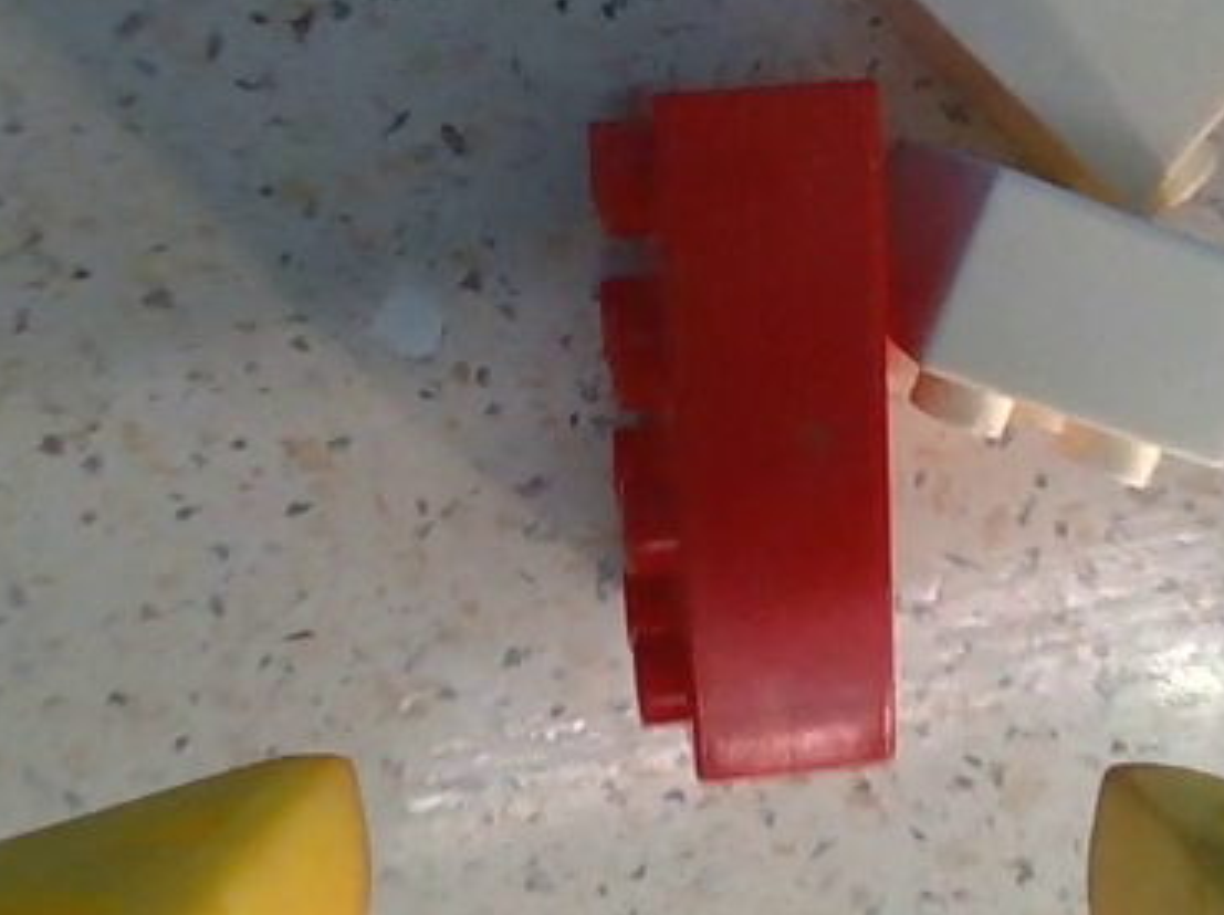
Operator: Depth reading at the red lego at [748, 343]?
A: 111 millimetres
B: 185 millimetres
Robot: A
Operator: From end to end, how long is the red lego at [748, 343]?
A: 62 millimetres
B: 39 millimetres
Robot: A
